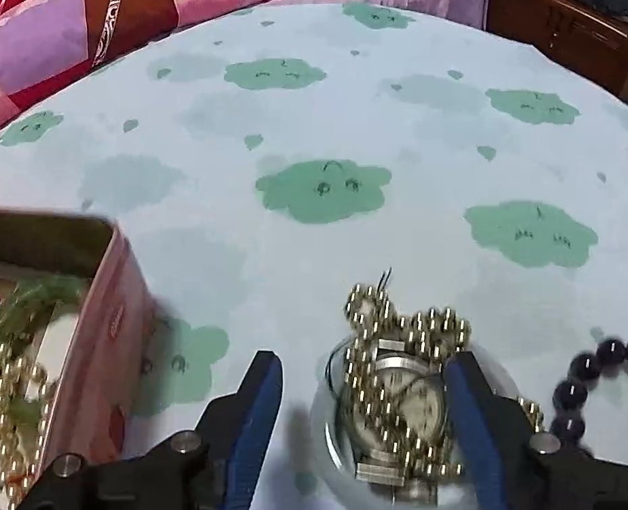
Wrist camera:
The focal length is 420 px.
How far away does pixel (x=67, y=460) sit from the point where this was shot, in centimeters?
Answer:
About 7.2 cm.
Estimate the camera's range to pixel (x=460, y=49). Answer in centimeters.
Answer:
About 29.5 cm.
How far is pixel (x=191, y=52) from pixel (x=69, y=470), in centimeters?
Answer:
About 31.4 cm.
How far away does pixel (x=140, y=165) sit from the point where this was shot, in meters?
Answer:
About 0.223 m.
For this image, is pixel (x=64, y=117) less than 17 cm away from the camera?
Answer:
No.
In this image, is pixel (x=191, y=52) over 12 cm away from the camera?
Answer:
Yes.
